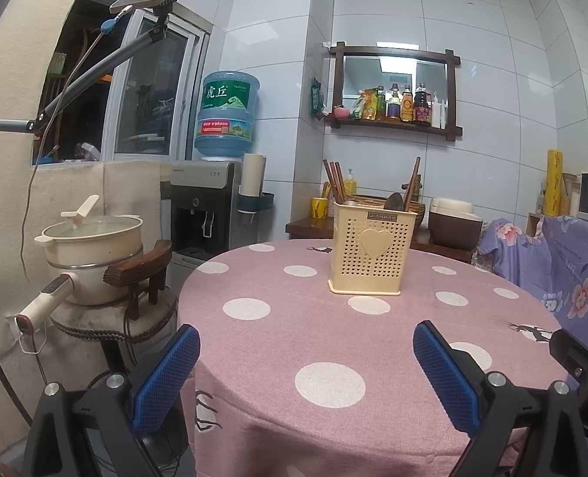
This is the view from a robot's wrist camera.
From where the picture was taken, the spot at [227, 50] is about 1191 mm away.
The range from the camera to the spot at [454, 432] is 154 mm.
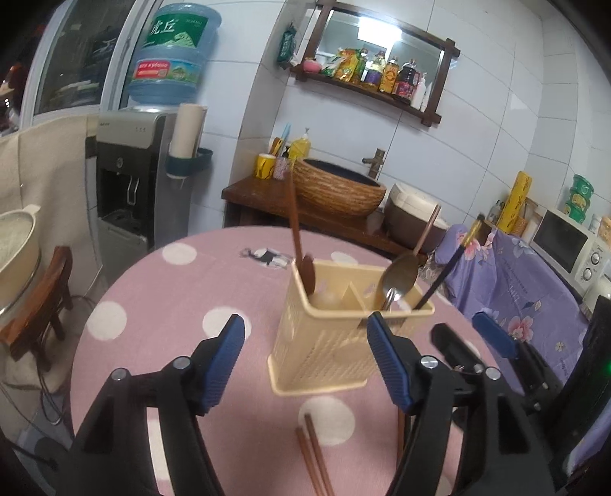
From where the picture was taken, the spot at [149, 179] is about 572 mm away.
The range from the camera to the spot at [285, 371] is 221 mm.
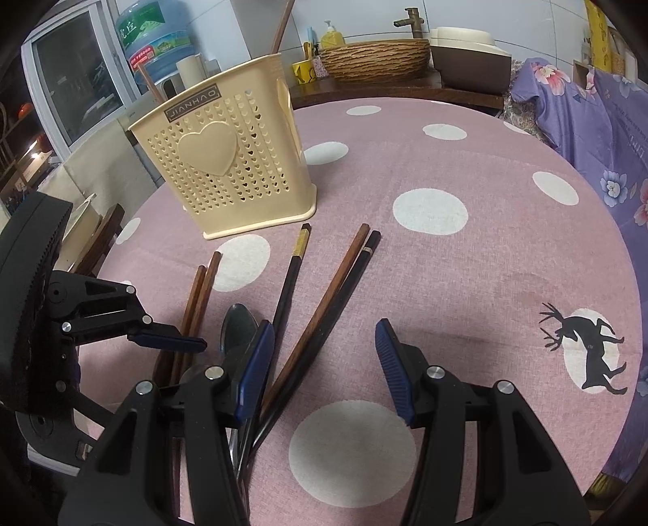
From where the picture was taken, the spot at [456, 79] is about 452 mm away.
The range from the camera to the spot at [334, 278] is 185 mm.
